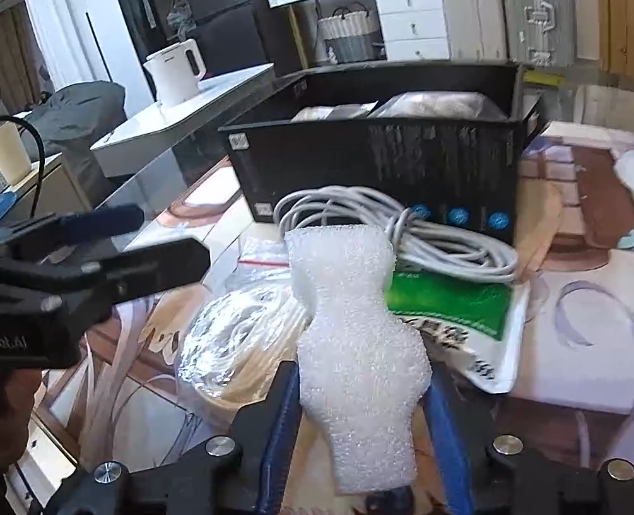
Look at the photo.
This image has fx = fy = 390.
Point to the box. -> (382, 157)
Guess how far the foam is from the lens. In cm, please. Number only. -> 11.2
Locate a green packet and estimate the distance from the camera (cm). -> (452, 302), 15.7 cm
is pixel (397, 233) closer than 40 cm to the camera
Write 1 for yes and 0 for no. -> 1
